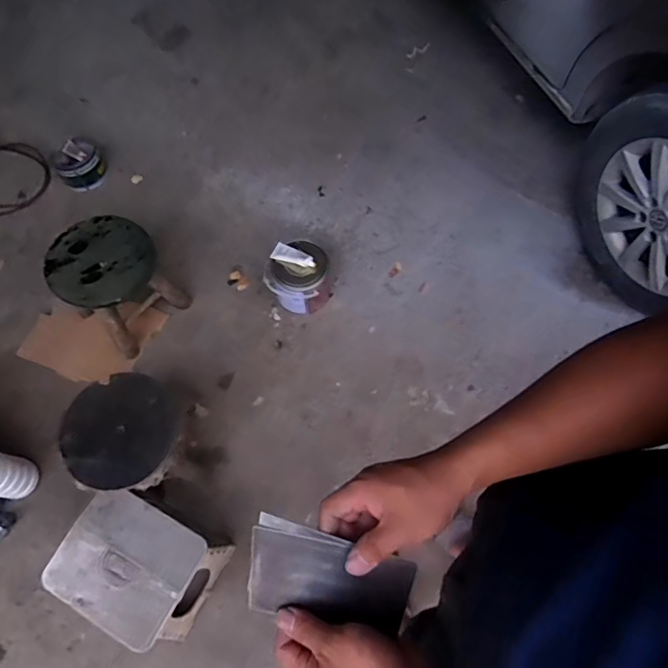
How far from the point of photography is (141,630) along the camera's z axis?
1.002m

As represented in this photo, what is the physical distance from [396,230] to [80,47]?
1.489 meters

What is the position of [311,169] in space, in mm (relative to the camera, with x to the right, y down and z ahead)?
(-78, -566, 1749)

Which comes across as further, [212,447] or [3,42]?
[3,42]

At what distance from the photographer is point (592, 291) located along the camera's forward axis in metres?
1.557

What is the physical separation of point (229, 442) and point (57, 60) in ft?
5.629

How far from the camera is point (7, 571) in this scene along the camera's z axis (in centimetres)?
126.8

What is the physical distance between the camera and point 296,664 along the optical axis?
400mm

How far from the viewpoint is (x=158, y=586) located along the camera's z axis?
40.45 inches

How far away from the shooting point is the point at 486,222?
163.6 centimetres

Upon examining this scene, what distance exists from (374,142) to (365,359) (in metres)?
0.898

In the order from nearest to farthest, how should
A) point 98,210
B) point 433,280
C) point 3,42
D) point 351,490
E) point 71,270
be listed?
point 351,490 → point 71,270 → point 433,280 → point 98,210 → point 3,42

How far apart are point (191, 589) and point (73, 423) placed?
45.9 centimetres

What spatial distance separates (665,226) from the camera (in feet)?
4.277

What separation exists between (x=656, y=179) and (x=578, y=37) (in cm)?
40.9

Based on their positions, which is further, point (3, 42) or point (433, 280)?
point (3, 42)

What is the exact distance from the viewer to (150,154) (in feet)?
5.748

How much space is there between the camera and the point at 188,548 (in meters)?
1.054

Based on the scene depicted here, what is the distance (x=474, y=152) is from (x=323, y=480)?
1211 millimetres

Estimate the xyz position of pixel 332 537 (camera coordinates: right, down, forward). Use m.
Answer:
(-0.001, 0.168, 0.419)

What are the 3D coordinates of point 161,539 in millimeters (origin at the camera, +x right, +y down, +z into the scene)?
(-359, 428, 1059)

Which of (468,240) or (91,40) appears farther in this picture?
(91,40)

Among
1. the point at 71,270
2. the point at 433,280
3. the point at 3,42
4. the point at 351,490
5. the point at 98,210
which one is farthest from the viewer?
the point at 3,42
